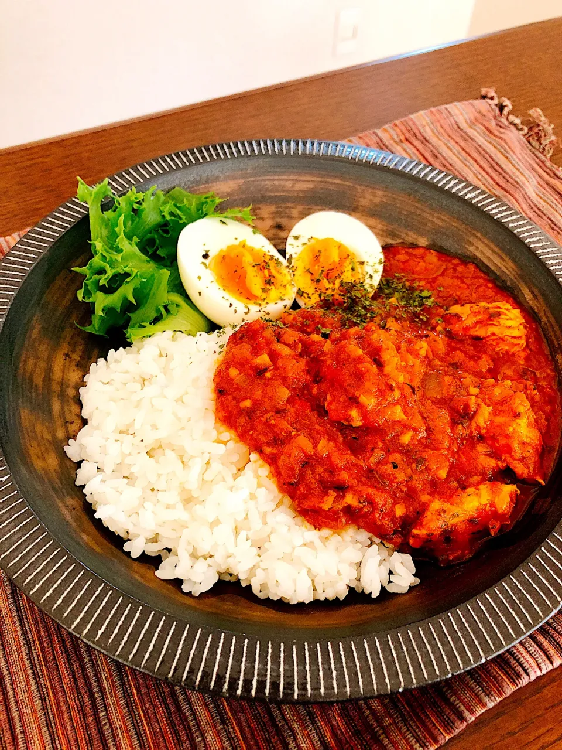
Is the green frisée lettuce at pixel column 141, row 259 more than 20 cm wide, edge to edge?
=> no
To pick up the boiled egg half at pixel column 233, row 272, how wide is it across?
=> 4.2 cm
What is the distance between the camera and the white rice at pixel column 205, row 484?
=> 33.8 cm
